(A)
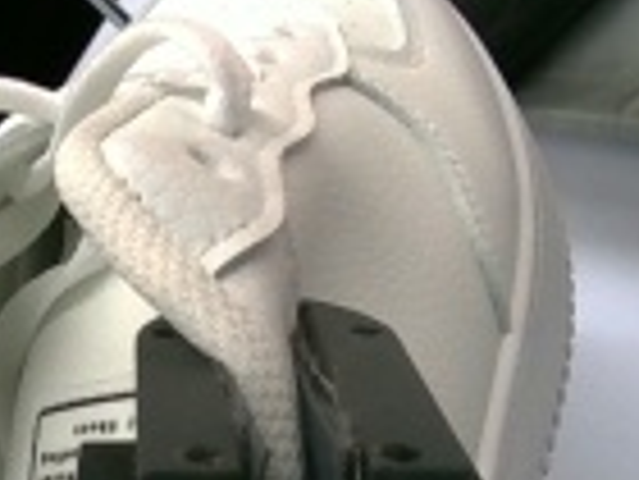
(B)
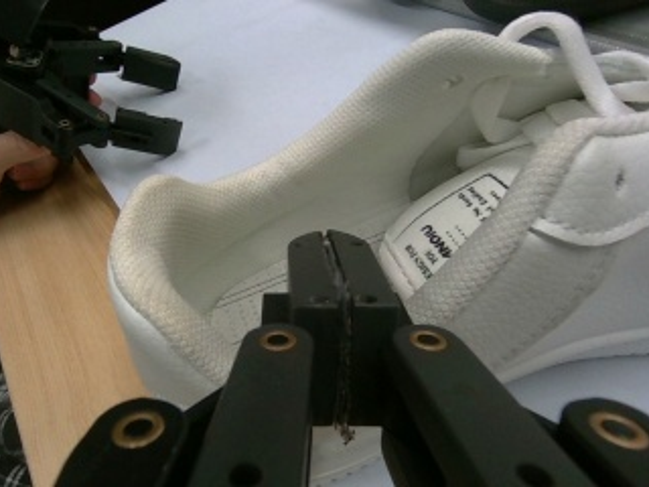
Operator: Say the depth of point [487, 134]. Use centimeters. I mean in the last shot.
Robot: 16.0 cm
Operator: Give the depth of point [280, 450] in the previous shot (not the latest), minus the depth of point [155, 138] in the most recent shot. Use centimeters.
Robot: -16.9 cm
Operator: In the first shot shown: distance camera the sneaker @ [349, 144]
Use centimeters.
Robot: 15.9 cm
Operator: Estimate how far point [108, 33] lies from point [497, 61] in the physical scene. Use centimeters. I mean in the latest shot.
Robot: 43.9 cm
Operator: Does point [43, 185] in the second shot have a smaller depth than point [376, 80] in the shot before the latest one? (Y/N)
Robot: N
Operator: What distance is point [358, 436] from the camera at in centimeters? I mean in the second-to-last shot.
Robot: 8.1 cm
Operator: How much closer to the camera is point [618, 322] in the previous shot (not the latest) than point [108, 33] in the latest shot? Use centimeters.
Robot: 10.2 cm
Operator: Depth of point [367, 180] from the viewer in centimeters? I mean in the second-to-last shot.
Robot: 15.8 cm
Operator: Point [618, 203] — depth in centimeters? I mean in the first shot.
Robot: 35.4 cm
